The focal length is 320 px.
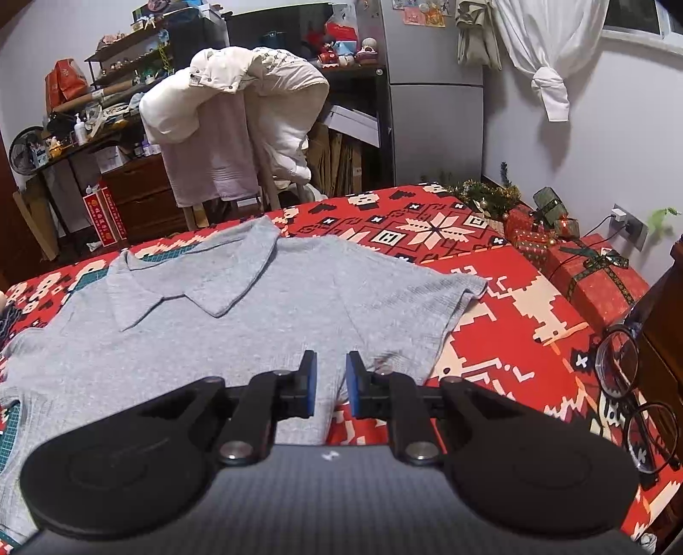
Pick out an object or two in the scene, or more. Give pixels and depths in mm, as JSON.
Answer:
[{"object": "grey polo shirt", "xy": [239, 325], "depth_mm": 291}, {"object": "worktop", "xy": [512, 308], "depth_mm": 262}]

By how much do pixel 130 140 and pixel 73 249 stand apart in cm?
101.8

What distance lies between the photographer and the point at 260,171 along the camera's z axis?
872mm

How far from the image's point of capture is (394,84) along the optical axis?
3.995 ft

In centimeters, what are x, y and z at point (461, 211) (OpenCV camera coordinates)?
(19.0, -9.9, 42.1)

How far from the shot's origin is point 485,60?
103.0 cm

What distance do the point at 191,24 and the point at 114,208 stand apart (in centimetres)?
122.2

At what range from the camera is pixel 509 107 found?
1190mm

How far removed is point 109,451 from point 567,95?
1.413m

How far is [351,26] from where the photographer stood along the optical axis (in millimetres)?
1369

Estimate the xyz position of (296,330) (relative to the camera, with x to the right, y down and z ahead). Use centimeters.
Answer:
(-2.9, 4.4, 27.7)

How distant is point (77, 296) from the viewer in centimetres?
37.0

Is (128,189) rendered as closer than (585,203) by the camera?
No

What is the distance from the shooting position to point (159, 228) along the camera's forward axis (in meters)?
1.654

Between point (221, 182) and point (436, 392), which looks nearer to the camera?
point (436, 392)

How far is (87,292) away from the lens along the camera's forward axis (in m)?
0.375

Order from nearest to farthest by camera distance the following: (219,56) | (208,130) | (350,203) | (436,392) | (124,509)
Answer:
(124,509), (436,392), (350,203), (219,56), (208,130)

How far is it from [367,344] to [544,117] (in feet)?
4.513
